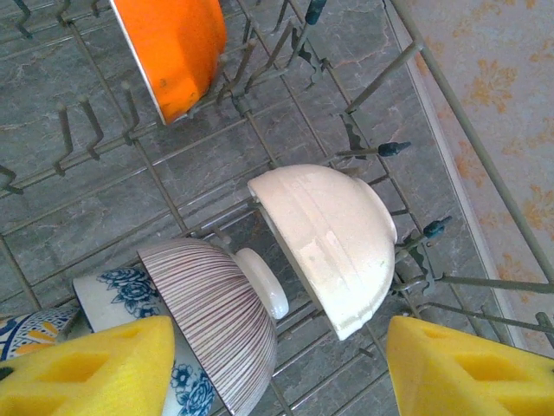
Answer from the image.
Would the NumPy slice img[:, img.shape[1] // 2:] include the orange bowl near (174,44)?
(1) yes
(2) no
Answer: (2) no
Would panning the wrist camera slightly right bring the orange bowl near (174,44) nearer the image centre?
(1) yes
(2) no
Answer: (2) no
